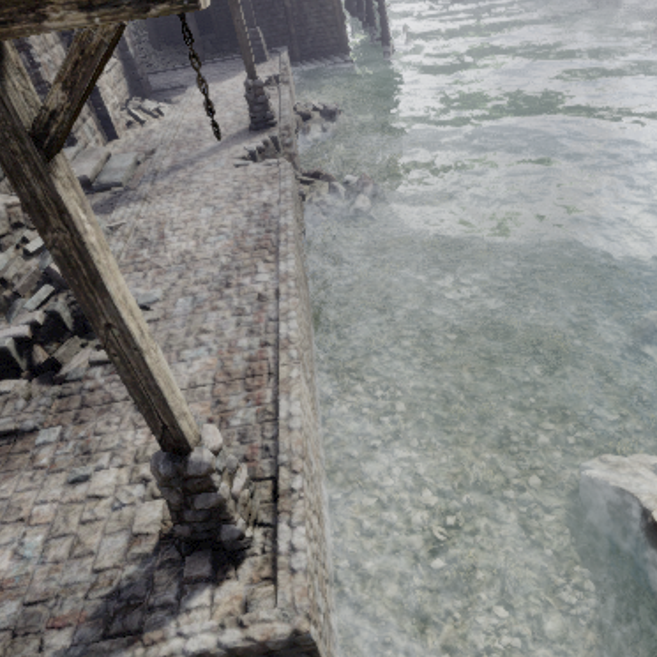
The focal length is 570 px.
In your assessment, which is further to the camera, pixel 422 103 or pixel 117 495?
pixel 422 103

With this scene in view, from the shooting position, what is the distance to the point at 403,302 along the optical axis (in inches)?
486

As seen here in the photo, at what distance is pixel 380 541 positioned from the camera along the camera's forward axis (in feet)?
24.3

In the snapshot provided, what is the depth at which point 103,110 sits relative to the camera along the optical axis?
765 inches

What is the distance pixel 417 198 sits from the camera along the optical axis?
55.0 ft

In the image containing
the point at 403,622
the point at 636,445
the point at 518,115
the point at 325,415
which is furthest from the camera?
the point at 518,115

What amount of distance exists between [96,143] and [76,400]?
41.7 feet

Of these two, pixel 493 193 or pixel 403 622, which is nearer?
pixel 403 622

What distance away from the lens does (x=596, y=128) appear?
19743 millimetres

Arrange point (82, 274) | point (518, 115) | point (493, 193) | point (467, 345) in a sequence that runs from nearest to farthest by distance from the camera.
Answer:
1. point (82, 274)
2. point (467, 345)
3. point (493, 193)
4. point (518, 115)

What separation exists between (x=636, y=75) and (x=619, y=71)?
0.97 metres

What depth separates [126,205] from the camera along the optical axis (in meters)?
14.4

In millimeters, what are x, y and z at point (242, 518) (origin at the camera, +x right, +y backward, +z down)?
(-870, -5718, 1980)

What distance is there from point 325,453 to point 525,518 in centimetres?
320

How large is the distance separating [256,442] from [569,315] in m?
7.37

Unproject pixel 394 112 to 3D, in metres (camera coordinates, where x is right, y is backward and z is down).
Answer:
(2.82, -24.17, -8.60)

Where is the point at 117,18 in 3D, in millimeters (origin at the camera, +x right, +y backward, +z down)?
(-1097, -3357, -1610)

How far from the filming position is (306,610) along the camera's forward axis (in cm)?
492

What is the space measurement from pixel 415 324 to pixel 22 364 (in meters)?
7.29

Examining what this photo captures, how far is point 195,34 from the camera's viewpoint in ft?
103

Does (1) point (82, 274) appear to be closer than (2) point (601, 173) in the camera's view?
Yes

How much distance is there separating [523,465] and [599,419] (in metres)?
1.66

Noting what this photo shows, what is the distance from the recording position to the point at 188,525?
221 inches
